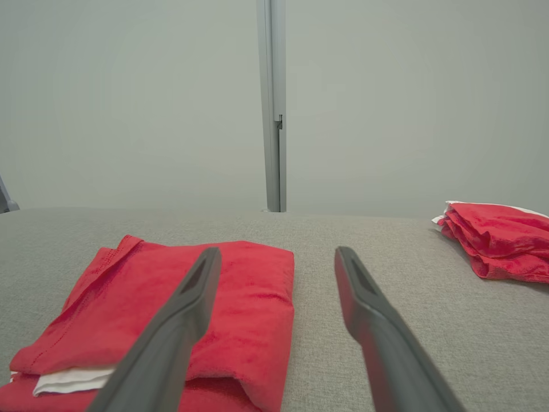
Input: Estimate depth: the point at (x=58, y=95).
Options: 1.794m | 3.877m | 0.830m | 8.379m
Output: 0.830m
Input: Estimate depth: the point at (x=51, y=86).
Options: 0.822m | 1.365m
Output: 0.822m
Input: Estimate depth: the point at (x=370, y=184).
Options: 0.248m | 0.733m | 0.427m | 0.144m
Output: 0.733m
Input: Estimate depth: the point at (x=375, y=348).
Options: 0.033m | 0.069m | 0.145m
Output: 0.069m
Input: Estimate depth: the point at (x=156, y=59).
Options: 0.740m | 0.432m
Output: 0.740m
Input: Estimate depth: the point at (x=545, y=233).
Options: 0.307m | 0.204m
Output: 0.307m
